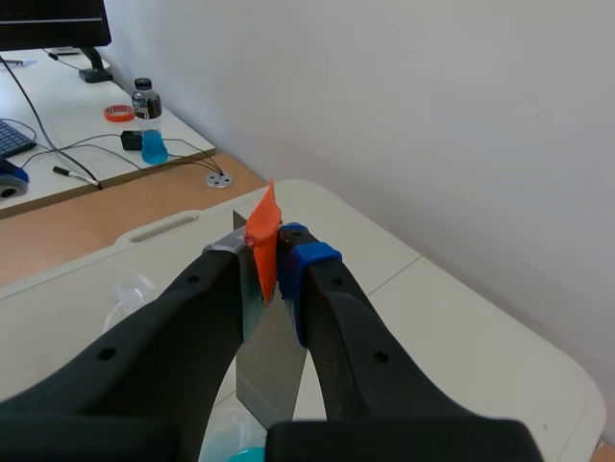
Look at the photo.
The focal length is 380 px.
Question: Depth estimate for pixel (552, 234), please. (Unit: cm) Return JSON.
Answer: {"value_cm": 55.1}

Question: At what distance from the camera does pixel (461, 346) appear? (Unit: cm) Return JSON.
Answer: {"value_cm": 44.9}

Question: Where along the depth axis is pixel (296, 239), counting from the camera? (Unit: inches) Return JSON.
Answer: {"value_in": 4.5}

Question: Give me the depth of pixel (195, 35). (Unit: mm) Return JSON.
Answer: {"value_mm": 1035}

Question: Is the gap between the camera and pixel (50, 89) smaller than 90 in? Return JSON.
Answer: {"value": true}

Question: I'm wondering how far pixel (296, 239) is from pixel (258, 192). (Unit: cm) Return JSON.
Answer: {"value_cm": 53.5}

